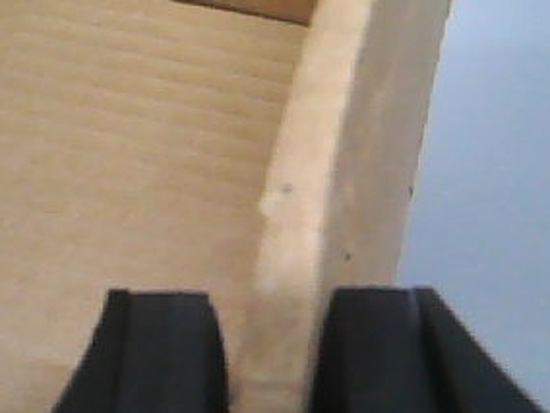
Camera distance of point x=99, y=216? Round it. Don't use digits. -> Twelve inches.
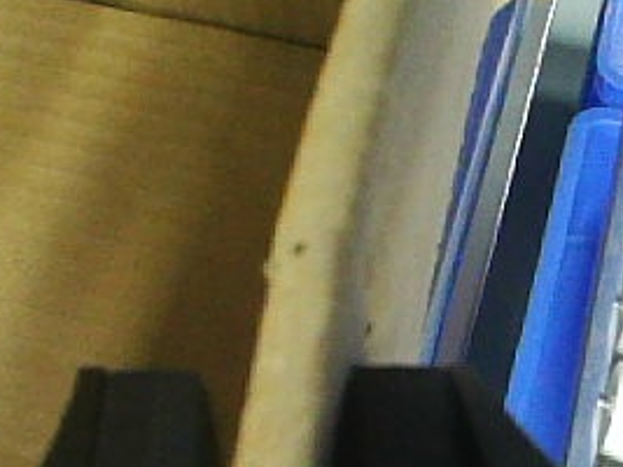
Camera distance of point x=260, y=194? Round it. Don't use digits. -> Twelve inches.
